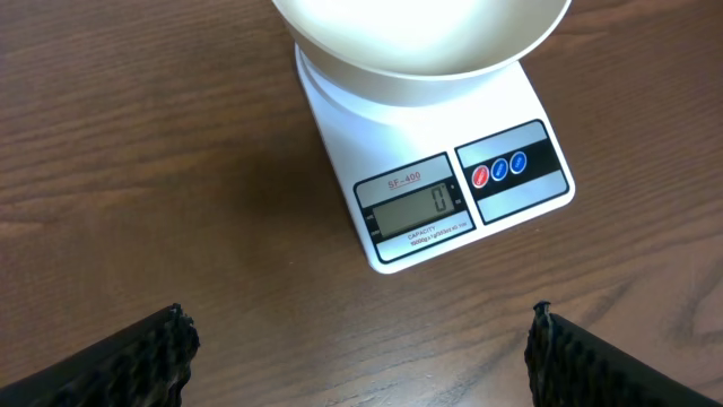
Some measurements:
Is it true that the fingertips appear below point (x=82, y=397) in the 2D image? no
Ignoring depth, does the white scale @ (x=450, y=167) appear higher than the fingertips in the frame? yes
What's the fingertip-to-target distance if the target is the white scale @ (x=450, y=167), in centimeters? 17.0 cm
